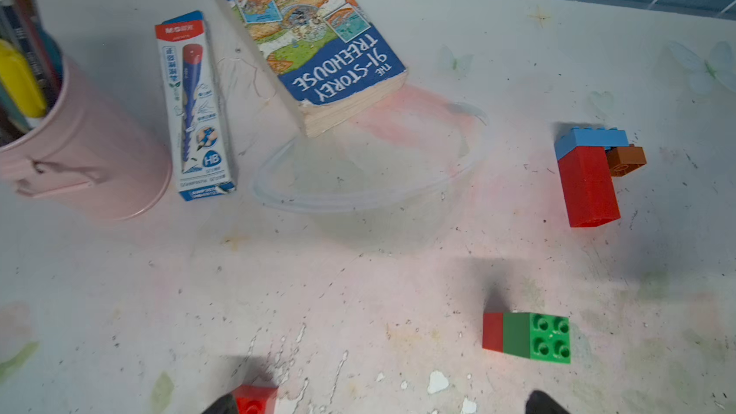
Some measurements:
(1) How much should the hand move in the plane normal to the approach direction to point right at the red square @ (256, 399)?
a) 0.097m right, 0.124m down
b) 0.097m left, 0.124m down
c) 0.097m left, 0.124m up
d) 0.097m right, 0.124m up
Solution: b) 0.097m left, 0.124m down
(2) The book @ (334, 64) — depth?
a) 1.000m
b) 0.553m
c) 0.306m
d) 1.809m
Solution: c) 0.306m
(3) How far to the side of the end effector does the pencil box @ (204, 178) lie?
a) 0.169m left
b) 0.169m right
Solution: a) 0.169m left
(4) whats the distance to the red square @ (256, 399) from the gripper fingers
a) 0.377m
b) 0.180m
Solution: b) 0.180m
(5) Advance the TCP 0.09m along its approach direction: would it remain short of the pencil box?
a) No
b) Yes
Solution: b) Yes
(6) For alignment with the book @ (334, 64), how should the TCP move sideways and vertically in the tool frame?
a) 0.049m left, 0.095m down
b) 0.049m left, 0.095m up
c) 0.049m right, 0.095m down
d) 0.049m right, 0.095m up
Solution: b) 0.049m left, 0.095m up
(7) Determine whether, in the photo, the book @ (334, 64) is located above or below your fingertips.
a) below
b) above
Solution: b) above
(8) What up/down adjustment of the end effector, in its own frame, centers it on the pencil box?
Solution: 0.004m up
